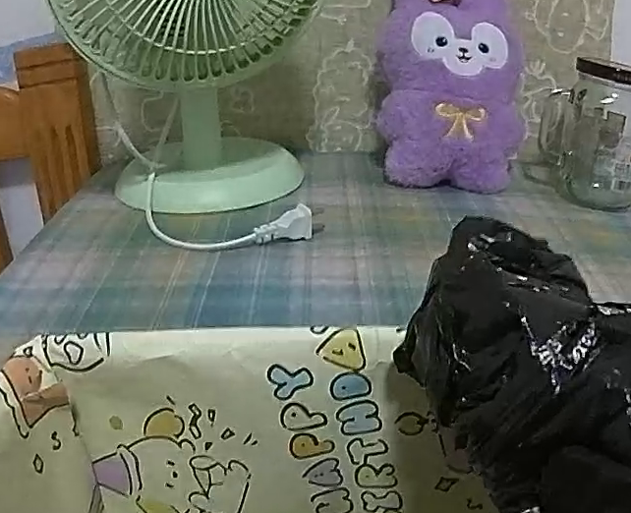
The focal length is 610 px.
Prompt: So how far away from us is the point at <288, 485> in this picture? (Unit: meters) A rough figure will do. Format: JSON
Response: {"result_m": 0.17}

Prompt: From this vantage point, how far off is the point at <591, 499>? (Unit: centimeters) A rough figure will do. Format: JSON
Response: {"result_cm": 9}

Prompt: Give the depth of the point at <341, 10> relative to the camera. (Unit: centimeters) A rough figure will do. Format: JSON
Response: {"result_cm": 59}

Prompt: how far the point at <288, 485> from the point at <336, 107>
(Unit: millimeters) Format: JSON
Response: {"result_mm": 521}

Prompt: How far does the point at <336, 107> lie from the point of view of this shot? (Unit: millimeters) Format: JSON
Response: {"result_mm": 636}

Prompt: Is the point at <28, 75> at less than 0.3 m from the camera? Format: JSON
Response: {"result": false}

